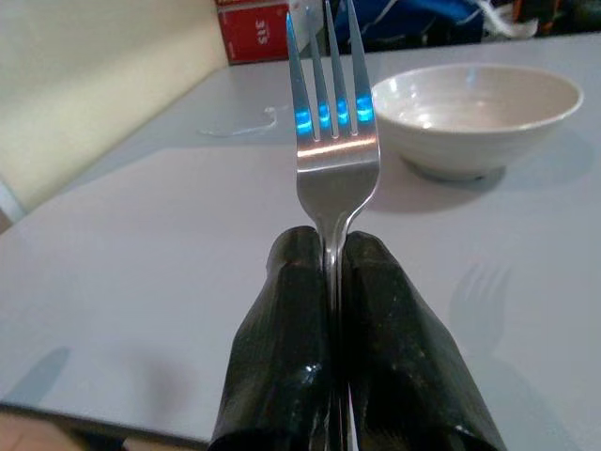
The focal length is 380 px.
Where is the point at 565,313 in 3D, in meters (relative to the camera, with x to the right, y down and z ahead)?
(0.133, 0.046, 0.190)

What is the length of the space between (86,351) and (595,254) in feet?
0.98

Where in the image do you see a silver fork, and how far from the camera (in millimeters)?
(333, 140), 112 millimeters

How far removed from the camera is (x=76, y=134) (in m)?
0.47

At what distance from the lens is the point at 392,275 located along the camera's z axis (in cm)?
7.0

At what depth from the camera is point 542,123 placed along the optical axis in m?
0.23

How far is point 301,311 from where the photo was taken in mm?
62

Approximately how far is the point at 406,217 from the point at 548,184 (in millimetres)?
110

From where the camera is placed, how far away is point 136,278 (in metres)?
0.27

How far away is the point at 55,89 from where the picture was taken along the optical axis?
1.465 ft

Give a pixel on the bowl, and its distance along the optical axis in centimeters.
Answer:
(479,109), 32.7 centimeters

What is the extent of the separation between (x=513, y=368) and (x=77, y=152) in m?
0.51

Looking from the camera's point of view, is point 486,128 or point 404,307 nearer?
point 404,307

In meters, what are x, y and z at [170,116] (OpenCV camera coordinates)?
(-0.201, -0.164, 0.590)

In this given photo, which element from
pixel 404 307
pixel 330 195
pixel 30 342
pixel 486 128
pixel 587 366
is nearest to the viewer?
pixel 404 307

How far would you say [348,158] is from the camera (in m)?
0.11

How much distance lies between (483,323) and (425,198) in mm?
119

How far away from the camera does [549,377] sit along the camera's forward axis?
16.5 centimetres

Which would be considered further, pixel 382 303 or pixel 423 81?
pixel 423 81
